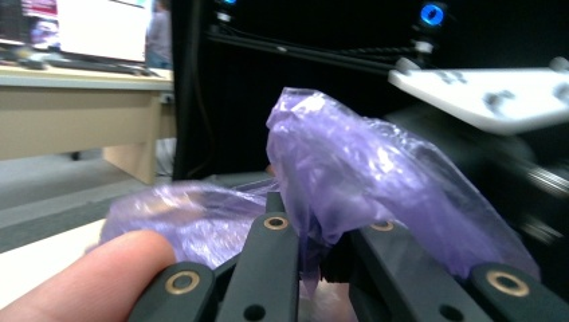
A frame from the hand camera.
<question>distance the spot at pixel x=89, y=193 and the spot at pixel x=132, y=26
Measure in feet.</question>
<answer>4 feet</answer>
<question>What's the camera's distance to the spot at pixel x=48, y=232? Measure in feet.</question>
<answer>5 feet</answer>
<question>distance from camera to the spot at pixel x=89, y=193? Measure in feet.</question>
<answer>6 feet</answer>
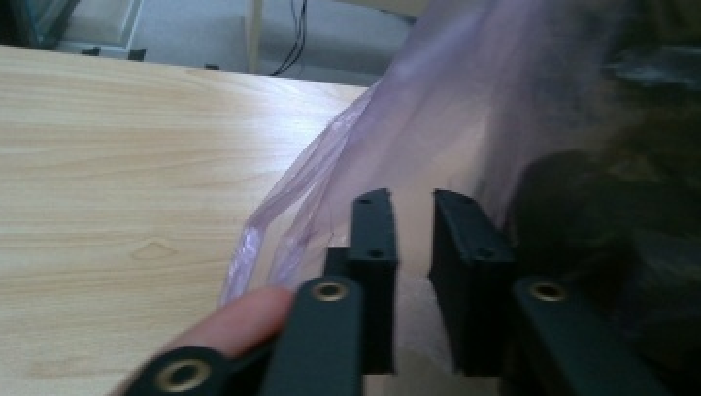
<question>What's the camera's distance to the spot at pixel x=298, y=45? Measure in feet.</question>
<answer>6 feet</answer>
